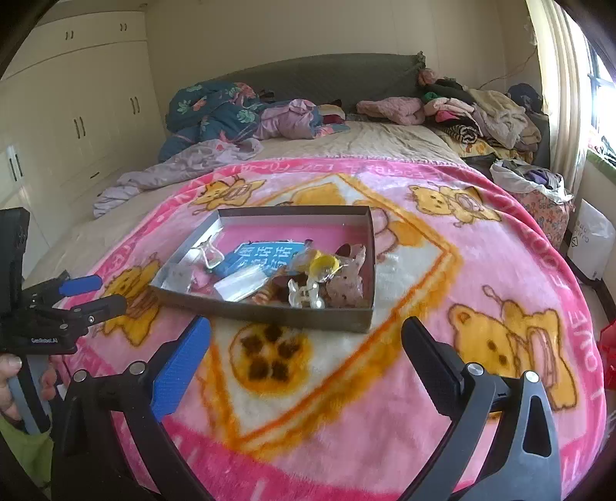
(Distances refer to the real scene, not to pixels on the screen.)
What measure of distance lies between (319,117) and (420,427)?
1.40 metres

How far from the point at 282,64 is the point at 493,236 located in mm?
2151

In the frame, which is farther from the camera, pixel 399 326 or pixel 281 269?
pixel 281 269

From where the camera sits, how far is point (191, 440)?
0.16 m

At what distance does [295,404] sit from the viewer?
0.20 metres

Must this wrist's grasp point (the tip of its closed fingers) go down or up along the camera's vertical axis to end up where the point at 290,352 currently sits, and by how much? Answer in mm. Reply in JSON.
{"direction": "down", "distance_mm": 69}

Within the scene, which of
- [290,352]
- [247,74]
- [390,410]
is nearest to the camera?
[390,410]

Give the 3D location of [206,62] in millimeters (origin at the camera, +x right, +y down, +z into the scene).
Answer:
(-1054, -2017, 1732)

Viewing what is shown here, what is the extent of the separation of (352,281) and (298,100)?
1.25 metres

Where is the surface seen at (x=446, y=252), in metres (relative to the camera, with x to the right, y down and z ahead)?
(0.221, -0.001, 0.328)

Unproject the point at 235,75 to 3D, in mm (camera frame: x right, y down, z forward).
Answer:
(-678, -1703, 1732)

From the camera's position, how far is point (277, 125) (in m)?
1.23

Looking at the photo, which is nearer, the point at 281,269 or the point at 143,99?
the point at 281,269

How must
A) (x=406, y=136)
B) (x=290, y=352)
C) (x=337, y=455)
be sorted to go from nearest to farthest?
1. (x=337, y=455)
2. (x=290, y=352)
3. (x=406, y=136)

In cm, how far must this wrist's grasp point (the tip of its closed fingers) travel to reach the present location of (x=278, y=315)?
12.8

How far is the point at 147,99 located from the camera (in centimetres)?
186.9

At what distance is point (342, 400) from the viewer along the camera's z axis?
0.19 m

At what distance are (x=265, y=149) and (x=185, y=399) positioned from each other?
109.6cm

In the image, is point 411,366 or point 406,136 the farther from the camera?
point 406,136

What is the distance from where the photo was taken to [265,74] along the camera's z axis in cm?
167.5

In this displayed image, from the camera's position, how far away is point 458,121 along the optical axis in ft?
3.65

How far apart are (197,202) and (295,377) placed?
0.56m

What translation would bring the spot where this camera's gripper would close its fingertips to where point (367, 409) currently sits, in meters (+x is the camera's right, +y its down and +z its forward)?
(0.055, 0.107, 0.049)

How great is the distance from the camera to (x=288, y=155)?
92.3 centimetres

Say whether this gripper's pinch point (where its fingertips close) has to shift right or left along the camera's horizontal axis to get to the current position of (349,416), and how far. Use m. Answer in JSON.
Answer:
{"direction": "right", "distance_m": 0.038}

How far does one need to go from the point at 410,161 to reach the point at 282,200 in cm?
46.9

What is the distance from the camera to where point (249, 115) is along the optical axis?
1172mm
